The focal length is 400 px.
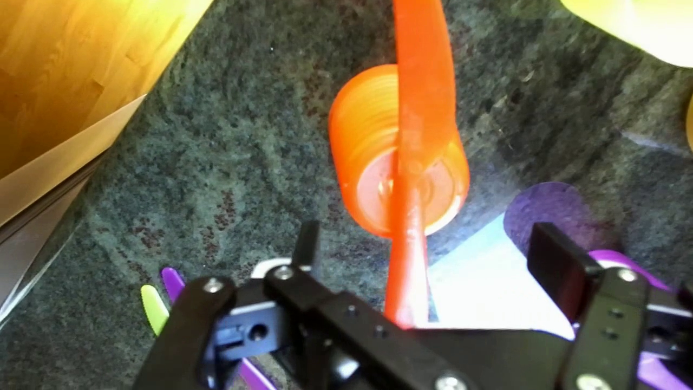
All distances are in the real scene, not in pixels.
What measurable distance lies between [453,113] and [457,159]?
21mm

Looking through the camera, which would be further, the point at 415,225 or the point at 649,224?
the point at 649,224

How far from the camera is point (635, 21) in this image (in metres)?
0.144

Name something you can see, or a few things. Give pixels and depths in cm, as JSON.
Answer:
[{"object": "orange utensil", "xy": [414, 162], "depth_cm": 16.4}]

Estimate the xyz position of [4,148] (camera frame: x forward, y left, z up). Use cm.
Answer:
(125.7, 109.2, 15.2)

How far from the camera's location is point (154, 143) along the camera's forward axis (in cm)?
25.4

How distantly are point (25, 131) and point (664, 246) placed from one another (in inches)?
61.60

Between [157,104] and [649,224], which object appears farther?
[649,224]

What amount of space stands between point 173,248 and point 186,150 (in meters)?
0.082

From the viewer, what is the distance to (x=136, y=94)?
115.9 cm

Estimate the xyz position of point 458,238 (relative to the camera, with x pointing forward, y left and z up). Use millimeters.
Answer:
(290, -80, -30)

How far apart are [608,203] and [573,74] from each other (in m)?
0.100

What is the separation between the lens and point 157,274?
0.306 meters

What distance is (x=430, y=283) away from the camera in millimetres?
311

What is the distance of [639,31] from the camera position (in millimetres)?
147

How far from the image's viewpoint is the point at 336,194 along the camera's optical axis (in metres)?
0.272

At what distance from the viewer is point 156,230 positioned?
0.939ft

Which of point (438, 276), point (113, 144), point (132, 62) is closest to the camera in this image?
point (113, 144)
